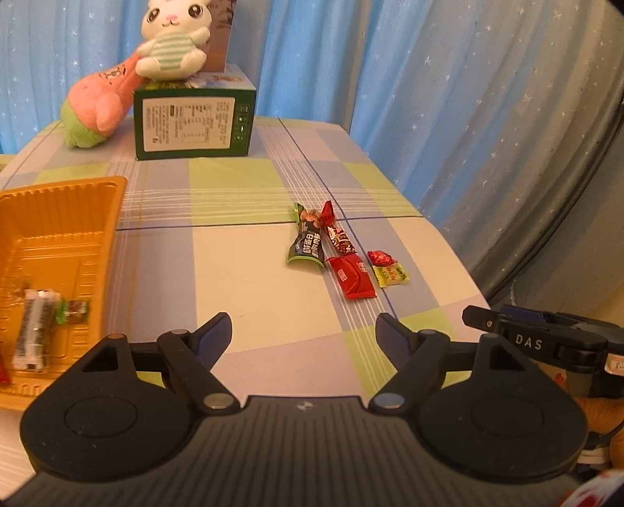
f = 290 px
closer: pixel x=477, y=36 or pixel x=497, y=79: pixel x=477, y=36
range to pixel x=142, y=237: 32 centimeters
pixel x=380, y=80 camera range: 70 centimeters
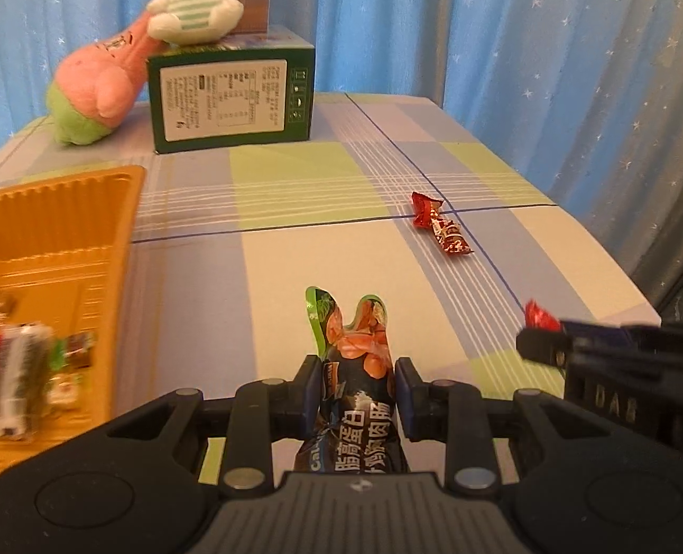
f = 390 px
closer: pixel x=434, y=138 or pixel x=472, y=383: pixel x=472, y=383
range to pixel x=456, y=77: 74 centimeters
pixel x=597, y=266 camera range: 37 centimeters
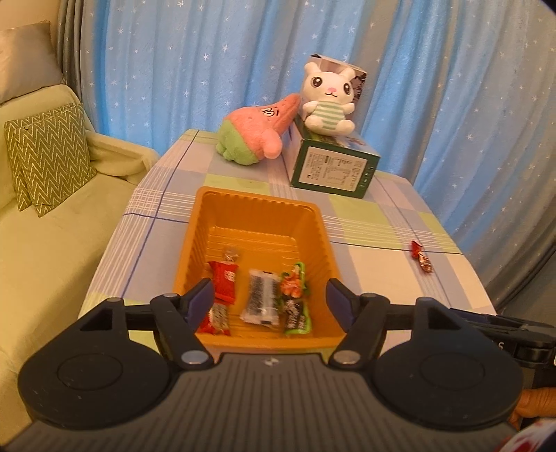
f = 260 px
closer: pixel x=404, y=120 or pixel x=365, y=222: pixel x=365, y=222
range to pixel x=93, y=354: 5 centimeters
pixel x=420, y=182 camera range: 94 centimeters
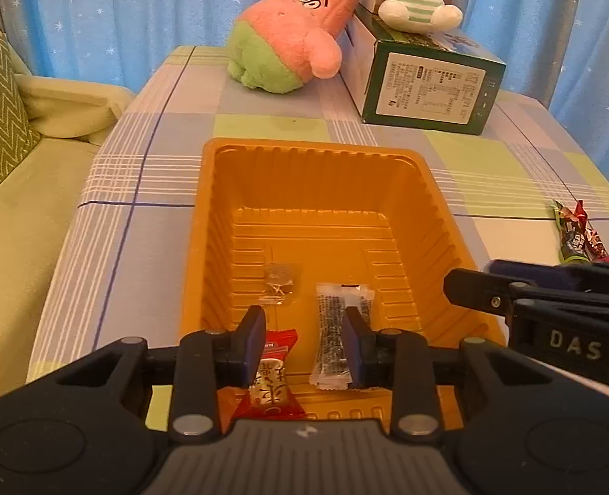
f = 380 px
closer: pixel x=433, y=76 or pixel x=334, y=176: pixel x=334, y=176
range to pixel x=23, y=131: 83 centimeters
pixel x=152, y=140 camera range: 43 centimeters
